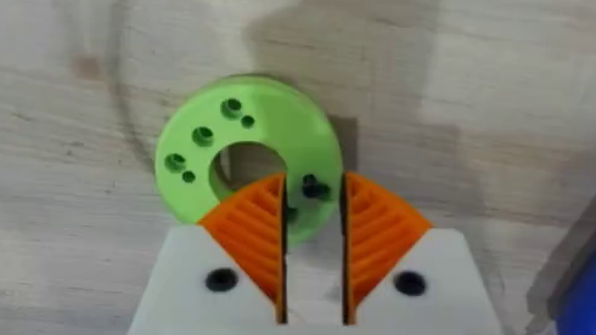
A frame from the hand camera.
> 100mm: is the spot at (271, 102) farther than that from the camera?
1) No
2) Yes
2)
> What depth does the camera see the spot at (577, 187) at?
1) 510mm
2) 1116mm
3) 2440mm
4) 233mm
4)
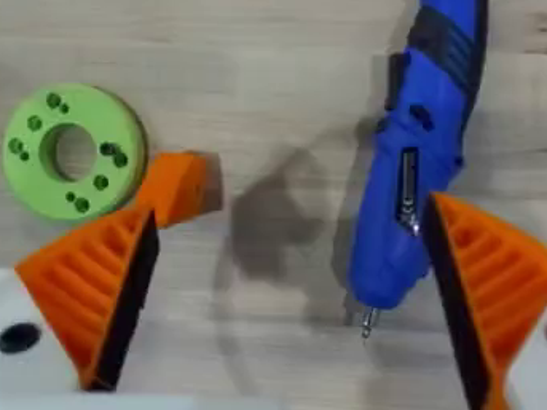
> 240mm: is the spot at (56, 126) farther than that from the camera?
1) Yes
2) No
1)
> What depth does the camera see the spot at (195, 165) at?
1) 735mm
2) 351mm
2)
